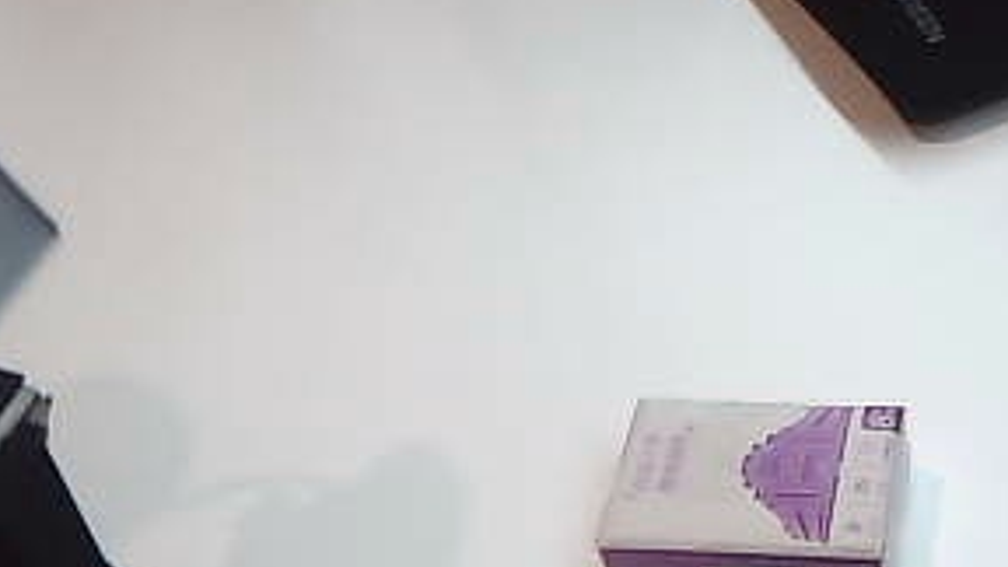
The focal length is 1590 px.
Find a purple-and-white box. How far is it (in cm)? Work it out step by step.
Pixel: (757, 502)
Edge pixels: (612, 492), (899, 509)
Size in pixels = √((899 - 612)² + (509 - 492)²) = 288 px
Physical size ≈ 7.4 cm
Depth = focal length · physical size / size in pixels = 1590 · 7.4 / 288 = 40.9 cm
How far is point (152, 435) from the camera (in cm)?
50.6
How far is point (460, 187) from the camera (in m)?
0.567
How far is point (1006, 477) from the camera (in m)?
0.433
